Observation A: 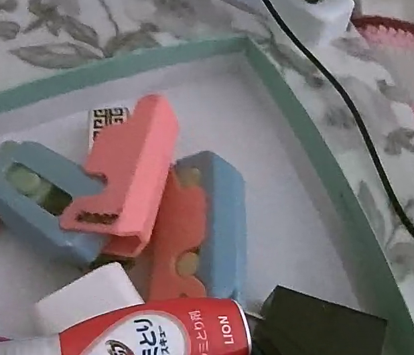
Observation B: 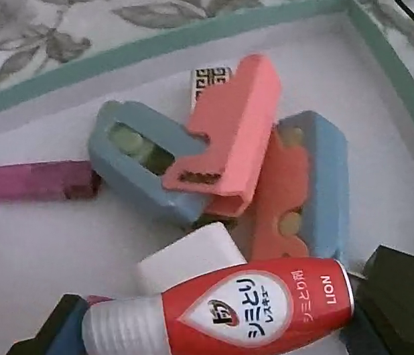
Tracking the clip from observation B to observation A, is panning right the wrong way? yes
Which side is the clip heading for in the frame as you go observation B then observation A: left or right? left
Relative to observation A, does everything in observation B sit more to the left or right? right
